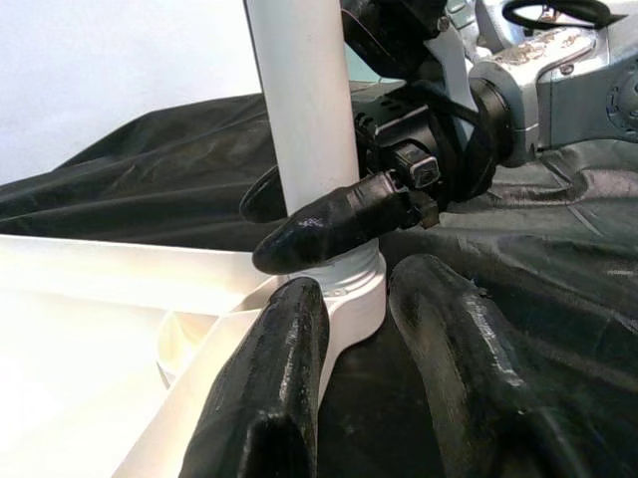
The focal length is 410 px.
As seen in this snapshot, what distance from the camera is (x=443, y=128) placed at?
0.623ft

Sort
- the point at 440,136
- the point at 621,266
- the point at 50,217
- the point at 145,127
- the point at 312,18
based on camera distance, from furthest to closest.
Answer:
1. the point at 145,127
2. the point at 50,217
3. the point at 621,266
4. the point at 440,136
5. the point at 312,18

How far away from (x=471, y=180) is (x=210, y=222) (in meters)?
0.226

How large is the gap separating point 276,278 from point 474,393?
152mm

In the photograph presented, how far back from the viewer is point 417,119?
0.616 ft

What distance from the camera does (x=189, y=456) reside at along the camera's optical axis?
2.21 inches

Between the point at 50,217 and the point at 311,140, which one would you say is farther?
the point at 50,217

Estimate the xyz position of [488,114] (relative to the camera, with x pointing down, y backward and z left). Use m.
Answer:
(-0.059, -0.192, -0.079)

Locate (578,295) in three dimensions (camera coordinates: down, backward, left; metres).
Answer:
(0.033, -0.235, -0.149)

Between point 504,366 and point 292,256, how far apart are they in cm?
12.5

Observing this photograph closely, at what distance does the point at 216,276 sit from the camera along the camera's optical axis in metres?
0.236

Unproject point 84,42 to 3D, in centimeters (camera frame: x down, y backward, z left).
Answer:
(-26.2, -53.8, 31.7)

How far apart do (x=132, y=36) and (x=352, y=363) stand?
0.585 meters

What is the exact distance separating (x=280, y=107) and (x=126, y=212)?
0.261 m

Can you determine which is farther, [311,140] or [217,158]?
[217,158]

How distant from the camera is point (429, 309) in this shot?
80 mm

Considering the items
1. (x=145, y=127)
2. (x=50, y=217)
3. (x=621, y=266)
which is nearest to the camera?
(x=621, y=266)

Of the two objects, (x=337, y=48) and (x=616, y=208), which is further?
(x=616, y=208)

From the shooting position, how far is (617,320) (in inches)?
8.61

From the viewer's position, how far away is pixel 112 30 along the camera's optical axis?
1.839ft

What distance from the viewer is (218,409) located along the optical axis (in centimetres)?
6.0

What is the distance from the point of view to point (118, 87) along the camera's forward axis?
1.921ft

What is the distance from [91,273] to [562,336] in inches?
11.35
